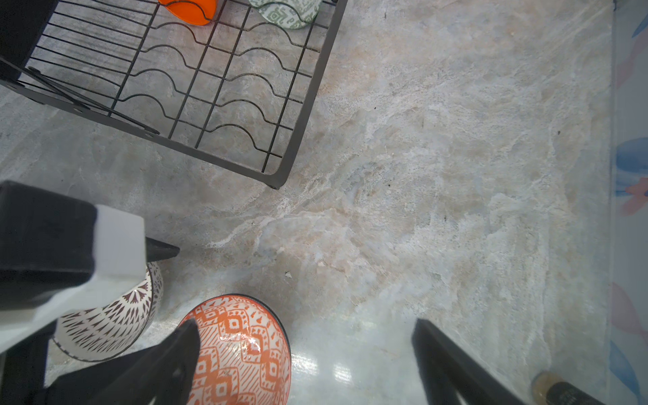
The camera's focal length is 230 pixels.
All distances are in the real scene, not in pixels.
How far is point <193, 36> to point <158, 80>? 7.8 cm
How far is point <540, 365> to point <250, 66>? 49.7 cm
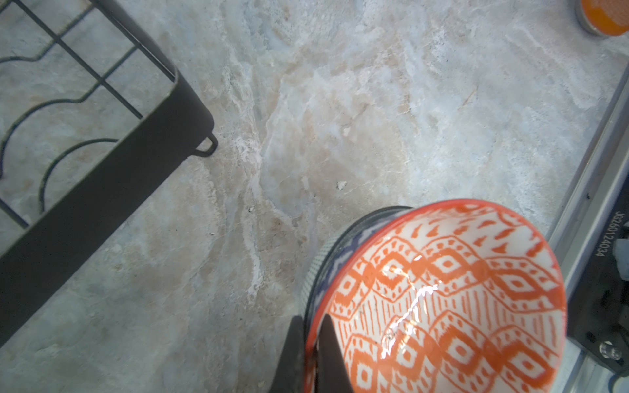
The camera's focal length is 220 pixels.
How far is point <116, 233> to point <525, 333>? 25.1 cm
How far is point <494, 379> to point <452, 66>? 22.5 cm
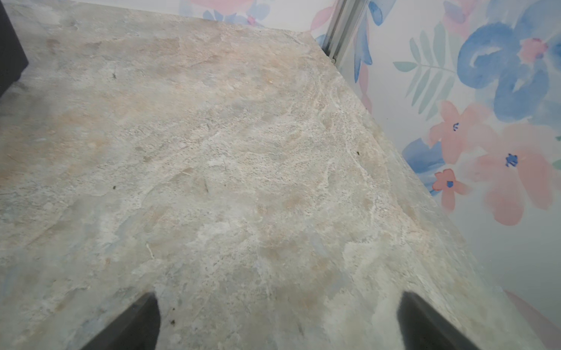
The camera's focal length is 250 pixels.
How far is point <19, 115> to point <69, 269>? 14.1 cm
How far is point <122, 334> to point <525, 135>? 34.4 cm
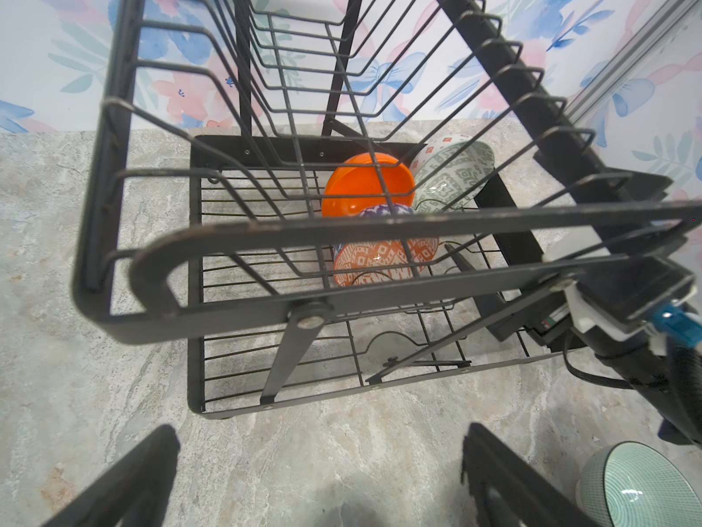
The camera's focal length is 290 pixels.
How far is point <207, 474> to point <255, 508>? 5.0 cm
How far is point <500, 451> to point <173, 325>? 9.2 cm
